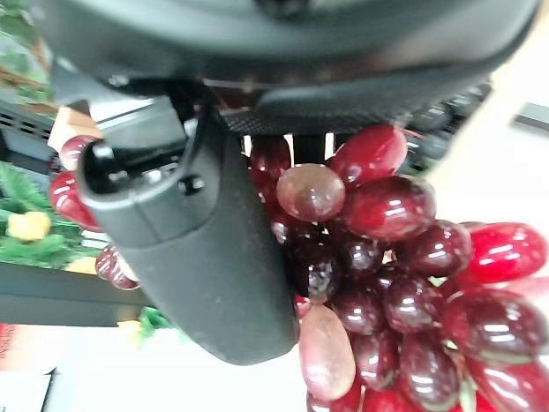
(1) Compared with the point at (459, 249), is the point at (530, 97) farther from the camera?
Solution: yes
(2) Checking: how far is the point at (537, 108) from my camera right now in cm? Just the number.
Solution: 21.1
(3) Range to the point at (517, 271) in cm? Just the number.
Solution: 8.3
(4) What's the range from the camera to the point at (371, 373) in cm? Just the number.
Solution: 9.0
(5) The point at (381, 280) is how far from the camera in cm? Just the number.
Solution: 9.2
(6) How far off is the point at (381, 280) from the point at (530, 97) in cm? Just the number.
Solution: 25.0
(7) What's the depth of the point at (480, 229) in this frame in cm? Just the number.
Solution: 9.0
